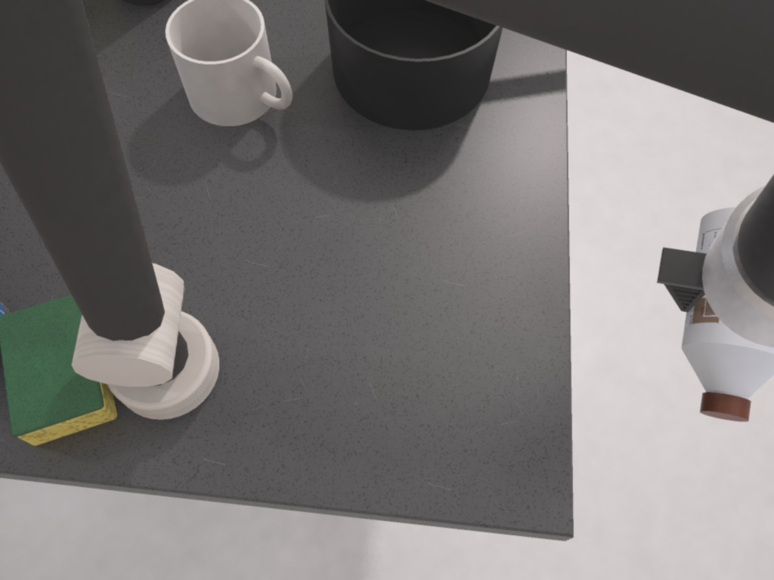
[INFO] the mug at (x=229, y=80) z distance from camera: 62.2 centimeters
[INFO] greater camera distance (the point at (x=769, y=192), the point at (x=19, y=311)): The point at (x=19, y=311)
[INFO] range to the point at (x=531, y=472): 53.1 centimeters
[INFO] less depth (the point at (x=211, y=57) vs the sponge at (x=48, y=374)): The sponge at (x=48, y=374)
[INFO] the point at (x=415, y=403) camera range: 55.4 centimeters
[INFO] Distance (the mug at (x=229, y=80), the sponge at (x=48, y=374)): 29.8 centimeters
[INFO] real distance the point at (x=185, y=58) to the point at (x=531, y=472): 45.9 centimeters
